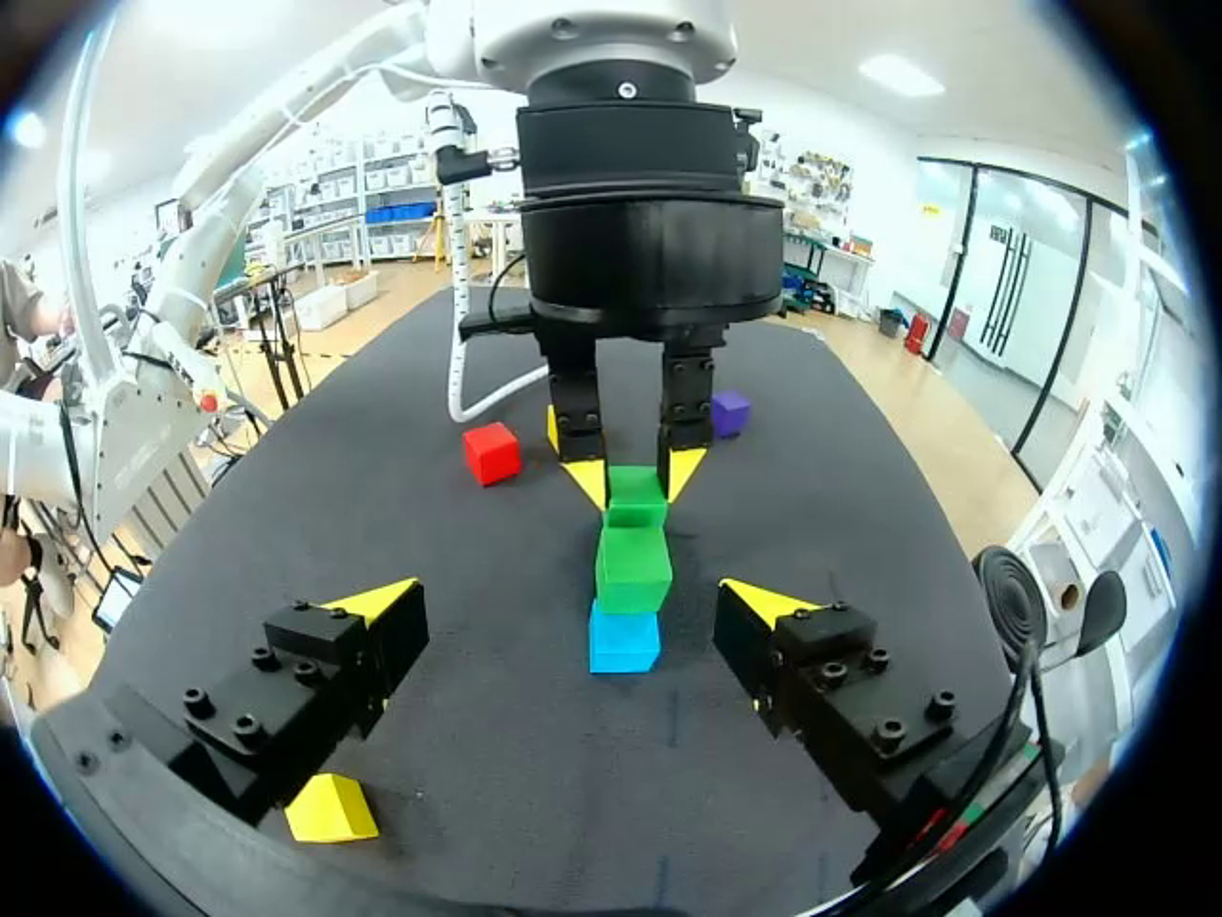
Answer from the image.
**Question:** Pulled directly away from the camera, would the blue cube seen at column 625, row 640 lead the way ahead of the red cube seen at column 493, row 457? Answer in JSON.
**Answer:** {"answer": "no"}

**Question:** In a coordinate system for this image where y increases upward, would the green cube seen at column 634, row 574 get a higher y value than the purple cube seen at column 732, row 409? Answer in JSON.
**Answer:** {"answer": "no"}

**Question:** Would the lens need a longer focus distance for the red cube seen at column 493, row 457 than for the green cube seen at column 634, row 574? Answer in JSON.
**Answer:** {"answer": "yes"}

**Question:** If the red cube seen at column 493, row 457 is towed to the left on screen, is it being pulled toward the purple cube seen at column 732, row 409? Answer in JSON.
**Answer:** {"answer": "no"}

